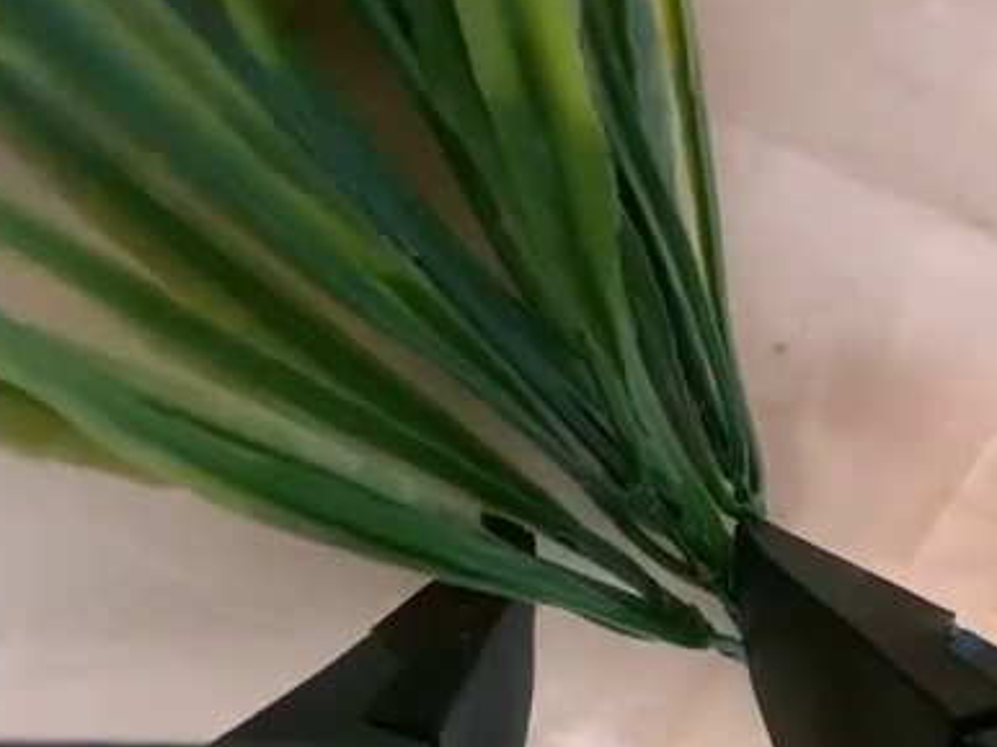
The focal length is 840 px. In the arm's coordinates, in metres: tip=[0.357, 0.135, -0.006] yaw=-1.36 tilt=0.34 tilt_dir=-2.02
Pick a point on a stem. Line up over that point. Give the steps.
Stem: pixel (693, 531)
Spot straight below the gripper: (626, 565)
Gap right in the picture ≈ 0.005 m
Gap up in the picture ≈ 0.013 m
Picture right, in the arm's axes = (cos(yaw), sin(yaw)) = (cos(-1.36), sin(-1.36)) = (0.209, -0.978)
Picture up, in the arm's axes = (-sin(yaw), cos(yaw)) = (0.978, 0.209)
Move = gap right * picture right + gap up * picture up = 0.005 * (0.209, -0.978) + 0.013 * (0.978, 0.209) = (0.014, -0.002) m
Goal = tip + move = (0.357, 0.135) + (0.014, -0.002) = (0.371, 0.133) m
Length of the move = sqrt(0.014^2 + (-0.002)^2) = 0.014 m
Lined up before the move (within 0.02 m)? 0.014 < 0.02, so yes
